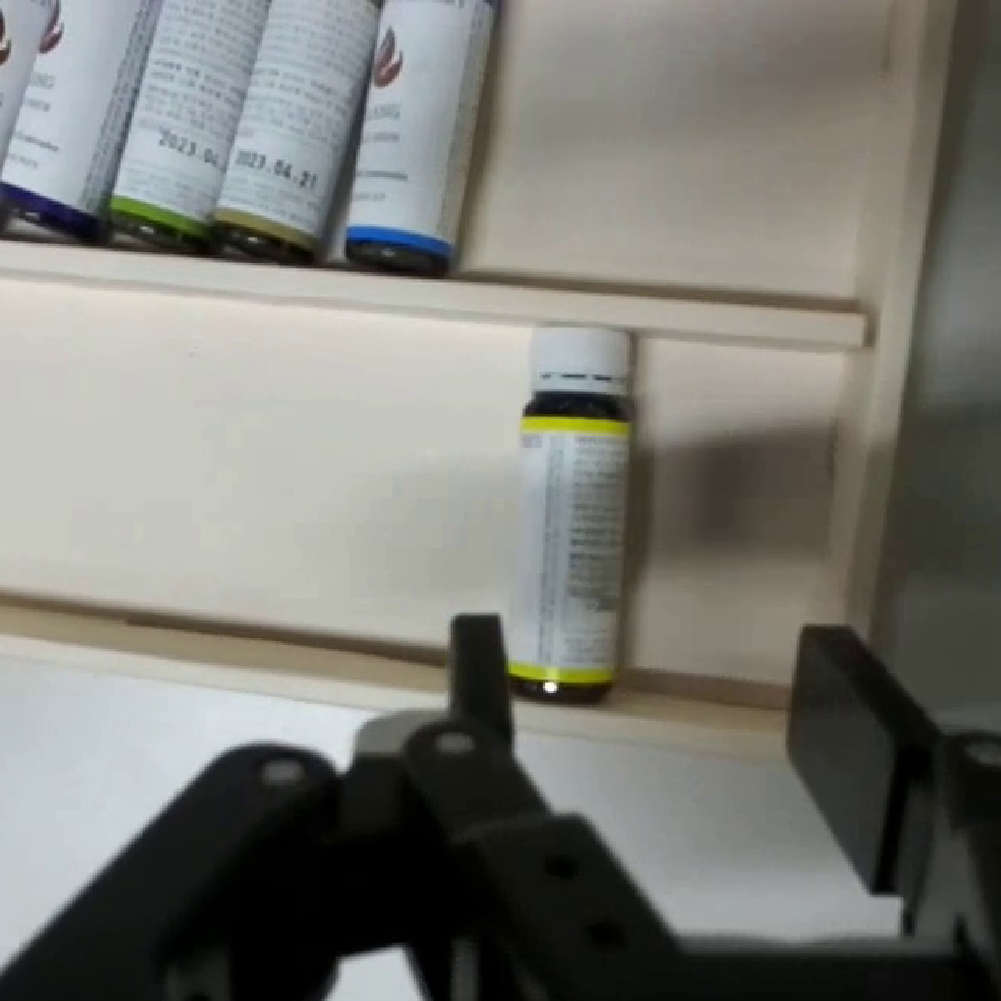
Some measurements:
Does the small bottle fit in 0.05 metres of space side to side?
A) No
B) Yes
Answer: B
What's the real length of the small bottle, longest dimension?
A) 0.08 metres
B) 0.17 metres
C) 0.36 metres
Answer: A
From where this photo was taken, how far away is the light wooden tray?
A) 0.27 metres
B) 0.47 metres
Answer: A
